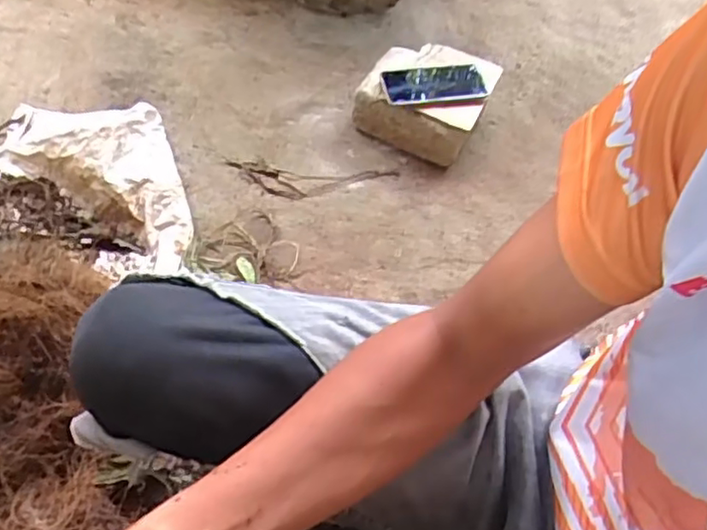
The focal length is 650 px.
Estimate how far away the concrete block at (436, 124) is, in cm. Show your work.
Edges: (369, 71), (477, 123)
True size ≈ 20.6 cm
Size in the image = sqrt((477 - 369)^2 + (123 - 71)^2) = 120 px
Distance = focal length * true size / size in the image = 650 * 20.6 / 120 = 111.6 cm
